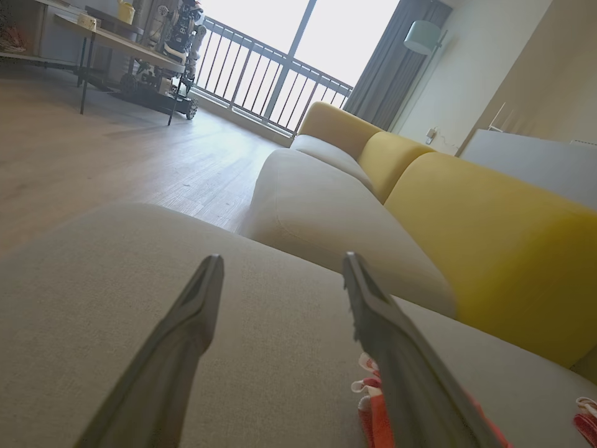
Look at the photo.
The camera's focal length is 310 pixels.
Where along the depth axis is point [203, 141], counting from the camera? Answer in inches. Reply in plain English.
The camera sees point [203, 141] at a depth of 86.2 inches.
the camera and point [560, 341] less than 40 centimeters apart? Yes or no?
No
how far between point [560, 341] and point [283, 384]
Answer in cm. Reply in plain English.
Straight-line distance, point [560, 341] to point [283, 384]: 80.1 centimeters.
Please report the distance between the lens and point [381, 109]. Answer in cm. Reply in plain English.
Point [381, 109] sits 325.1 centimeters from the camera.
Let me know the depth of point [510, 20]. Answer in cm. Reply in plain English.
Measured from the camera, point [510, 20] is 180.0 centimeters away.
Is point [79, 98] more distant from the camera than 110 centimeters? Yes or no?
Yes
